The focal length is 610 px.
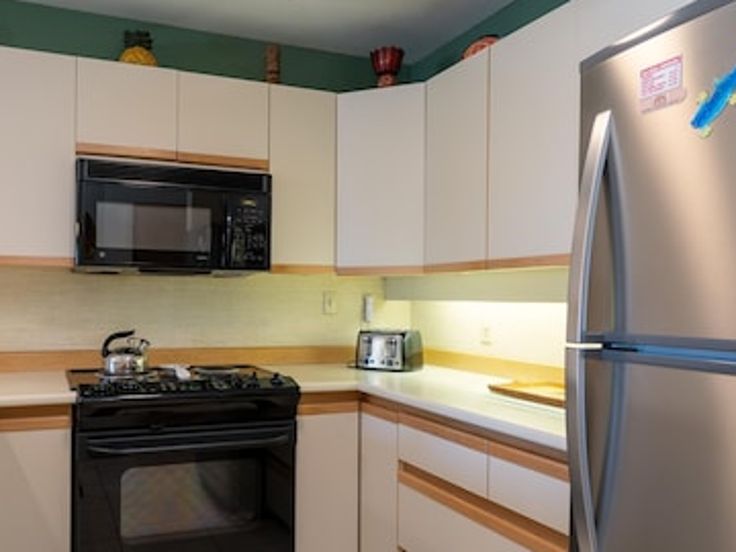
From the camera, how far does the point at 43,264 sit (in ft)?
6.95

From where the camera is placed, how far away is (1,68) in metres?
2.05

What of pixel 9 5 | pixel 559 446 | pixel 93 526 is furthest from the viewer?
pixel 9 5

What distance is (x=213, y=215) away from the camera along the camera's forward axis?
2306mm

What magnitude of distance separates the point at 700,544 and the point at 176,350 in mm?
2075

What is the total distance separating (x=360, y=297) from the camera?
3.05 metres

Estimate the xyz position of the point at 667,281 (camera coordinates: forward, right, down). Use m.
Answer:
(1.12, 0.50, 0.01)

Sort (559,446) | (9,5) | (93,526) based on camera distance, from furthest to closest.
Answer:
(9,5)
(93,526)
(559,446)

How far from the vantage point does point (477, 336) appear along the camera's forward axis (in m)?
2.69

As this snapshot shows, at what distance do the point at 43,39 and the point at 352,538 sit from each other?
2.35 metres

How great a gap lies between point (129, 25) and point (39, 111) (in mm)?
697

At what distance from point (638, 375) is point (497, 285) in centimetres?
140

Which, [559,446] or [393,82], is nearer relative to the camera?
[559,446]

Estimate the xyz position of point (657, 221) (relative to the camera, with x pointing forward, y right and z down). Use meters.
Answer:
(1.14, 0.49, -0.09)

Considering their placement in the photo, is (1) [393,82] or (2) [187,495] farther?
(1) [393,82]

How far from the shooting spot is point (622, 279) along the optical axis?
1.20 meters

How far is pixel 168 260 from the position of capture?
222 centimetres

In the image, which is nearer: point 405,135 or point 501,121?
point 501,121

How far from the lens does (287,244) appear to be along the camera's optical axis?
256 cm

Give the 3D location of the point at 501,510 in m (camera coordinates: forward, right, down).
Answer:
(1.70, 0.35, 0.63)

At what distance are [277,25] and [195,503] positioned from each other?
6.62 feet

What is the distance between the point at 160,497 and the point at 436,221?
1.46 m

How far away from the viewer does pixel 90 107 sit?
2.19m
